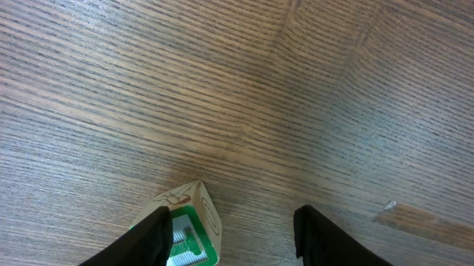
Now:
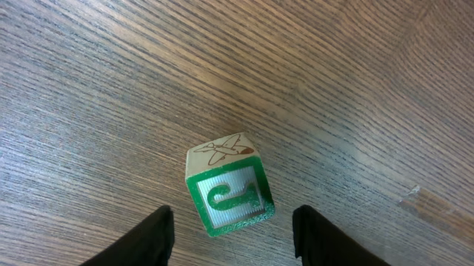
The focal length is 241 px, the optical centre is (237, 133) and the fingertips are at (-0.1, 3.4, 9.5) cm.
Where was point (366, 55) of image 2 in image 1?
[309, 88]
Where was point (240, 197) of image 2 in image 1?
[181, 245]
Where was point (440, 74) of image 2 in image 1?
[395, 92]
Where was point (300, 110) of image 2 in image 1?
[250, 150]
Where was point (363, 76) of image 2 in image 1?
[309, 109]
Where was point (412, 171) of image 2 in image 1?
[383, 188]
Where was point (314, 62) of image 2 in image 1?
[254, 104]
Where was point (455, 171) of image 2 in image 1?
[433, 182]
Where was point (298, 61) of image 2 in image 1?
[237, 107]
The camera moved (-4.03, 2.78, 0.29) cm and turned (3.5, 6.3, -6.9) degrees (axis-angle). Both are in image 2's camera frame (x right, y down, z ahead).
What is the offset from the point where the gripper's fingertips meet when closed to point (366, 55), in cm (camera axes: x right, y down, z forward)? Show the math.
Match in image 1: (309, 88)
Lens distortion: small
Without the rotation = (309, 88) rotated by (-3.5, -6.3, 6.9) degrees = (284, 111)
Shift in x = 284 - 366 = -82 px
Pixels from centre = 284 - 237 = 47 px
Depth = (focal length * move right - pixels from centre * move ahead) / shift = (241 * (-4.03) - 47 * 0.29) / (-82) = (-971.23 - 13.63) / (-82) = -984.86 / (-82) = 12.0 cm
Right of the camera = (x - centre x) * depth / focal length = (366 - 237) * 12.0 / 241 = 6.4 cm
Down from the camera = (y - centre y) * depth / focal length = (55 - 133) * 12.0 / 241 = -3.9 cm
Offset = (right, down, depth) - fingertips = (6.4, -3.9, 12.0) - (-0.1, 3.4, 9.5) = (6.5, -7.3, 2.5) cm
If I closed now, would that point be between the fingertips? no
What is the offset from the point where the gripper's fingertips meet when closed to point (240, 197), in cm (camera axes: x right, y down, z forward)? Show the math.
Match in image 1: (181, 245)
Lens distortion: small
Without the rotation = (181, 245) rotated by (-3.5, -6.3, 6.9) degrees = (135, 258)
Shift in x = 135 - 240 = -105 px
Pixels from centre = 135 - 237 = -102 px
Depth = (focal length * move right - pixels from centre * move ahead) / shift = (241 * (-4.03) - (-102) * 0.29) / (-105) = (-971.23 - (-29.58)) / (-105) = -941.65 / (-105) = 9.0 cm
Right of the camera = (x - centre x) * depth / focal length = (240 - 237) * 9.0 / 241 = 0.1 cm
Down from the camera = (y - centre y) * depth / focal length = (197 - 133) * 9.0 / 241 = 2.4 cm
Offset = (right, down, depth) - fingertips = (0.1, 2.4, 9.0) - (-0.1, 3.4, 9.5) = (0.2, -1.0, -0.5) cm
If I closed now, would that point be between the fingertips? maybe
